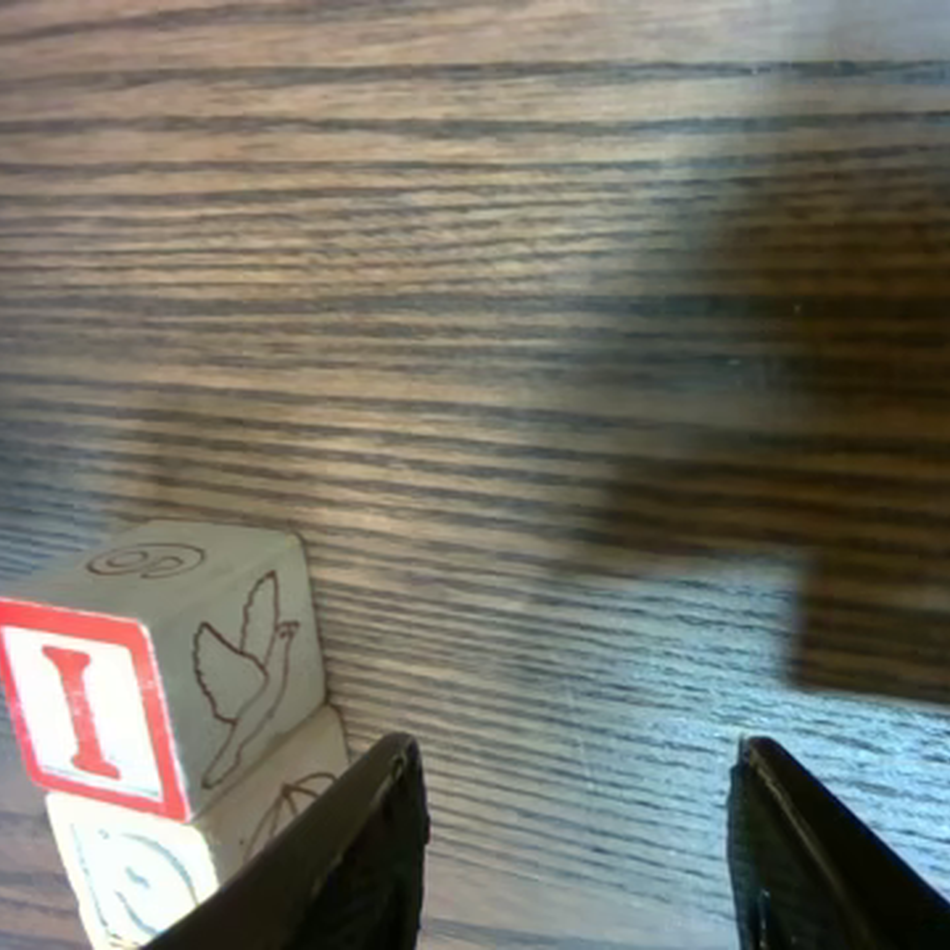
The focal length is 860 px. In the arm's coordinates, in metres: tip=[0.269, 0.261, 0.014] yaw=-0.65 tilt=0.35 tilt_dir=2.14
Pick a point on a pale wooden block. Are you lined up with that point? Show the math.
Pale wooden block: pixel (154, 637)
Spot straight below the gripper: (630, 678)
Gap right in the picture ≈ -0.053 m
Gap up in the picture ≈ 0.011 m
Picture right, in the arm's axes = (cos(yaw), sin(yaw)) = (cos(-0.65), sin(-0.65)) = (0.796, -0.605)
Picture up, in the arm's axes = (-sin(yaw), cos(yaw)) = (0.605, 0.796)
Move = gap right × picture right + gap up × picture up = -0.053 × (0.796, -0.605) + 0.011 × (0.605, 0.796) = (-0.036, 0.041) m
New position = tip + move = (0.269, 0.261) + (-0.036, 0.041) = (0.233, 0.302) m
Distance to move = √((-0.036)² + 0.041²) = 0.055 m
Lined up (within 0.02 m)? 0.055 ≥ 0.02, so no
